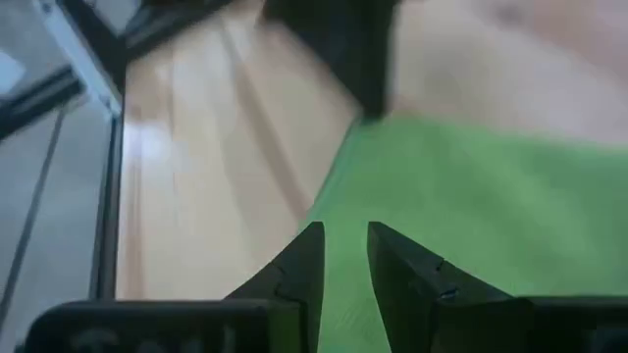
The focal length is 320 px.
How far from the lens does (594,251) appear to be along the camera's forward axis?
0.427 ft

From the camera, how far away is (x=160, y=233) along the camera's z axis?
0.227m

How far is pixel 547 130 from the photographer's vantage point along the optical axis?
17.1 cm

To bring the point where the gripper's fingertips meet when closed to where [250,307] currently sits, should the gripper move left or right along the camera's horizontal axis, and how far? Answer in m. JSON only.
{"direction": "left", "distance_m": 0.018}

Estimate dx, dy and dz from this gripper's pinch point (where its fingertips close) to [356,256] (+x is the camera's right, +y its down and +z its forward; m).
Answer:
(0.010, 0.021, 0.052)

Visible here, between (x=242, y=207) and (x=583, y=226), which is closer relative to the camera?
(x=583, y=226)

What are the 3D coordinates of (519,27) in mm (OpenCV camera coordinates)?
(143, -106, 221)

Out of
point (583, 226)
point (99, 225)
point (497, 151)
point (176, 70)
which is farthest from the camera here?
point (176, 70)

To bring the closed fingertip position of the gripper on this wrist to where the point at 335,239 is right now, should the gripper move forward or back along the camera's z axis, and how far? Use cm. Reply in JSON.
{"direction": "forward", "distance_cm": 6.2}

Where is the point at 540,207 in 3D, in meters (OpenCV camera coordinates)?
(0.105, 0.014, 0.146)

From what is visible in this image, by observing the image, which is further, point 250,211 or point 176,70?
point 176,70

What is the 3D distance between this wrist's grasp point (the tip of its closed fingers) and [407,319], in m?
0.040

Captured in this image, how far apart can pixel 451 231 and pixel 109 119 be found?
0.371 m

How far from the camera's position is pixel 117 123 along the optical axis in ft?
1.130

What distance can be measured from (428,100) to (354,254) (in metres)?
0.117

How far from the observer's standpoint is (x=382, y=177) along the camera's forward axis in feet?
0.604

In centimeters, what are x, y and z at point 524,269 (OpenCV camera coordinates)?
(9.0, 3.9, 13.5)

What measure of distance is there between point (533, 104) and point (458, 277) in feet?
0.538

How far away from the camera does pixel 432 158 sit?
0.598 ft

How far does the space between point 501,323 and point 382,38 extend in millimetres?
136

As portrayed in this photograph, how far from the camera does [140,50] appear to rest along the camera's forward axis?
41.6cm

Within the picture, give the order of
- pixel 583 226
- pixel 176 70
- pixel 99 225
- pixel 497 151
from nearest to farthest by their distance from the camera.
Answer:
pixel 583 226 < pixel 497 151 < pixel 99 225 < pixel 176 70

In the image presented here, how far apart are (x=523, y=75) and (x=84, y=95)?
0.487 m

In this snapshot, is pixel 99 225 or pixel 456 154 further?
pixel 99 225

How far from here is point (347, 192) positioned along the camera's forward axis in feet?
0.608

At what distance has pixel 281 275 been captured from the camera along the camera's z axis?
0.066 meters

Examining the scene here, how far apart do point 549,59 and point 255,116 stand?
210mm
